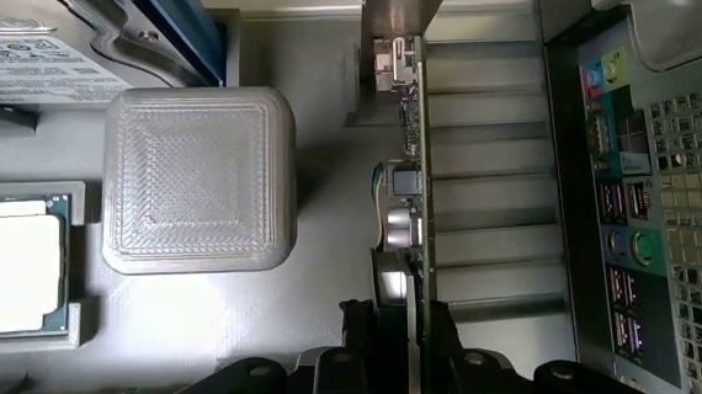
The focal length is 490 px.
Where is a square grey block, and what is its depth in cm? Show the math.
Location: (197, 179)
Edge pixels: (103, 182), (295, 178)
Apparent size = sqrt((295 - 103)^2 + (182 - 178)^2) = 192 px
Actual size ≈ 2.9 cm
Depth = focal length * actual size / apparent size = 490 * 2.9 / 192 = 7.4 cm
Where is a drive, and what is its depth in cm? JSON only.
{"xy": [26, 19], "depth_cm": 10.5}
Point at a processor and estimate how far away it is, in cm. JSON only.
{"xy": [9, 265], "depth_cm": 18.5}
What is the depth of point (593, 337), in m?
0.204
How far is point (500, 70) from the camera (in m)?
0.232
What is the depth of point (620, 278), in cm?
19.7
